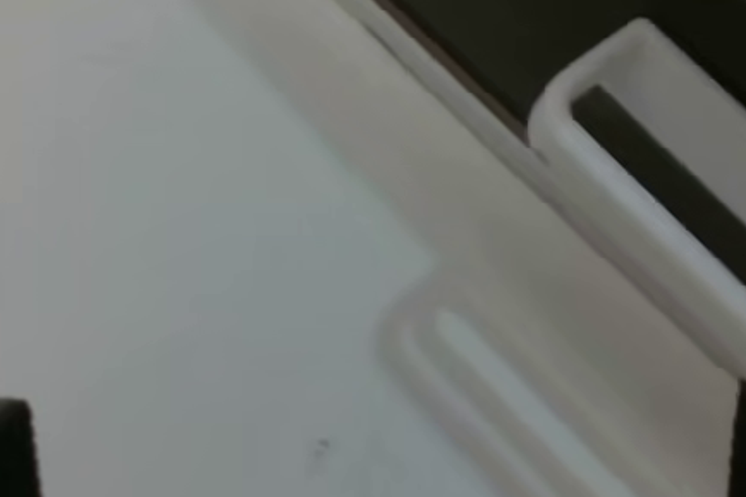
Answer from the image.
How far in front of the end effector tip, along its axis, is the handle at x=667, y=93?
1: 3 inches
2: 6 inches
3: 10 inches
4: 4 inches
4
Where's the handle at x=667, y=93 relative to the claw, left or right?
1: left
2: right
2
